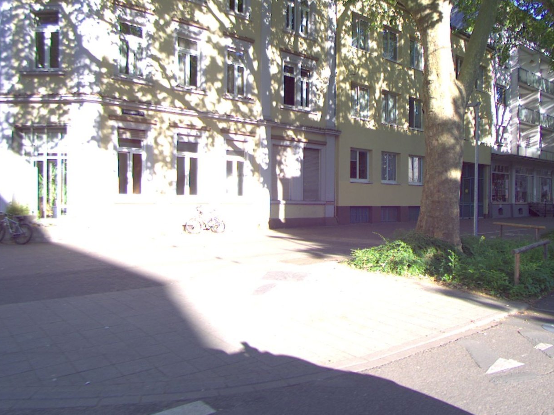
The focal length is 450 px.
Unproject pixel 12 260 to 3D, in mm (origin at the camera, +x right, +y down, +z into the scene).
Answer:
(-6143, 1171, 10676)

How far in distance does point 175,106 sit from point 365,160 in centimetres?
1177

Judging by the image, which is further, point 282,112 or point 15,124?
point 282,112

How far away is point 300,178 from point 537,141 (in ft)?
89.9

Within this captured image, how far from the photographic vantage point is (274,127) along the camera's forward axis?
809 inches

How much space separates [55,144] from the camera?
16.0 metres

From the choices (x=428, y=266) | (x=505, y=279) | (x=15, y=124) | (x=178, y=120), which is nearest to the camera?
(x=505, y=279)

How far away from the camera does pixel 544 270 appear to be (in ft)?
27.5

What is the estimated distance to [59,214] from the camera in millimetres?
15701

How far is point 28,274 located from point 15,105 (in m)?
9.52

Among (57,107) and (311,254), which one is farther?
(57,107)

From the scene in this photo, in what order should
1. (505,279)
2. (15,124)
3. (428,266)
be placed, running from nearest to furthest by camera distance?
(505,279), (428,266), (15,124)

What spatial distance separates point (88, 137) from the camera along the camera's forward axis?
613 inches

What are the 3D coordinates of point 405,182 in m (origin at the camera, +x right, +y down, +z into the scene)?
(7.71, -1.46, 26.50)

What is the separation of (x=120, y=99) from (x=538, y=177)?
35.9 metres

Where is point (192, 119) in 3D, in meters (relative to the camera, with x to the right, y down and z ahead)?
(-3.38, -3.38, 18.01)

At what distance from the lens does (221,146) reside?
61.8 ft

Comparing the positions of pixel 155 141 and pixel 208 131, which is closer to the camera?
pixel 155 141

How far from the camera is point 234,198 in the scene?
19.5 meters

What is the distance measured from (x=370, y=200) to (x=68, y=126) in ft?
50.5

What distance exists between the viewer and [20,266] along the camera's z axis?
32.0ft

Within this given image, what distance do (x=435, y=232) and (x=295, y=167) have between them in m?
11.7

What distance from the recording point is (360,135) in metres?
24.0
